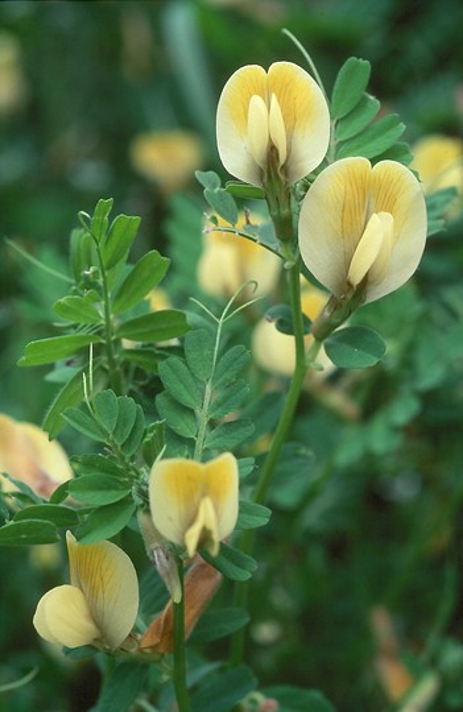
**camera to the pale yellow petal seen at (x=405, y=223) distance pls
Answer in a sentence.**
I'd say 0.252 m.

**How much distance lies between the yellow flower seen at (x=363, y=227) and the pale yellow petal seen at (x=405, y=223), point to point? Answer in a sentence.**
They're about 0.006 m apart.

**What depth would a depth sensor at the camera report for the yellow flower seen at (x=363, y=227)? Answer in a sentence.**
Its depth is about 0.253 m.

